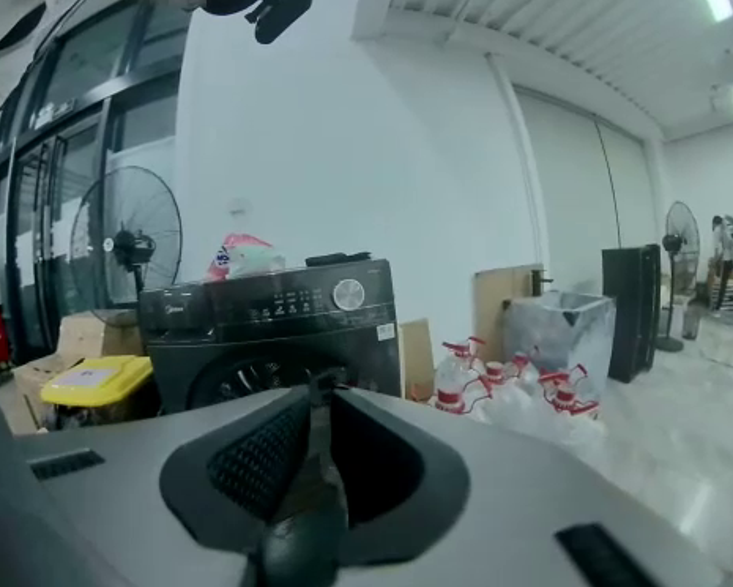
Operator: Camera-to-point at (475, 138) range?
Robot: 1.44 meters
Operator: Report the depth value at the machine seen at (268, 325).
Robot: 0.48 meters
Operator: Okay, the point at (539, 205) versus the point at (330, 122): which one's closer to the camera?
Robot: The point at (330, 122)
Operator: Determine the distance from the point at (539, 205) to the machine seen at (268, 325).
Robot: 2.02 meters
Operator: What's the distance to the point at (405, 138) from the camera position?
Robot: 1.32 meters
